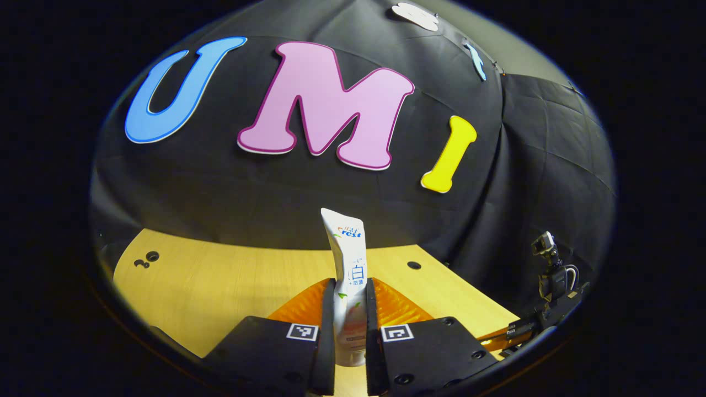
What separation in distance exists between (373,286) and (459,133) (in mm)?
604

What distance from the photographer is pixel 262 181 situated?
0.369 meters

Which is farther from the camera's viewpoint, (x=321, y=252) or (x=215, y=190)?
(x=321, y=252)

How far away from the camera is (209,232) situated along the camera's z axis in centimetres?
37.6

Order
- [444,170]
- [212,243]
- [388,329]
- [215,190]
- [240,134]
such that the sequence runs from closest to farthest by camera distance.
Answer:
1. [388,329]
2. [240,134]
3. [215,190]
4. [212,243]
5. [444,170]

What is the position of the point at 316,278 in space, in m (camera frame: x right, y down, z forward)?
(-0.098, 0.223, 0.417)

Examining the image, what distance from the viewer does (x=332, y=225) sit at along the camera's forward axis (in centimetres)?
13.1

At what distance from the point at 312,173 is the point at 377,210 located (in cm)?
23.4

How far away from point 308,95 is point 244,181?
10.28 inches

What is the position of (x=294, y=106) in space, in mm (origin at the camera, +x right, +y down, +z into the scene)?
(-124, -229, 304)

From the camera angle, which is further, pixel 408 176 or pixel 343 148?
pixel 408 176

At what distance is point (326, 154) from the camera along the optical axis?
0.390 m

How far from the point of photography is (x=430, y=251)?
762 mm

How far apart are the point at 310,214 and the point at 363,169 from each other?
19.6 cm

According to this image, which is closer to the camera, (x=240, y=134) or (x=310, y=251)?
(x=240, y=134)

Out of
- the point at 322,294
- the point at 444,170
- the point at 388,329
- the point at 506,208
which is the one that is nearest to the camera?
the point at 388,329

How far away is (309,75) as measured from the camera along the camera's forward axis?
27.2 cm

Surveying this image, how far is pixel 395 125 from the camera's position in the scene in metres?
0.403

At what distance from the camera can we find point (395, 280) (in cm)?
48.2

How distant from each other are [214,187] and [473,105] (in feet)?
2.863

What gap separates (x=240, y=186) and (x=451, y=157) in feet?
2.091

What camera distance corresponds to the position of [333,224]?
0.132 m

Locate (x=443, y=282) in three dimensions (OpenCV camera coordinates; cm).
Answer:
(29.9, 30.0, 48.3)
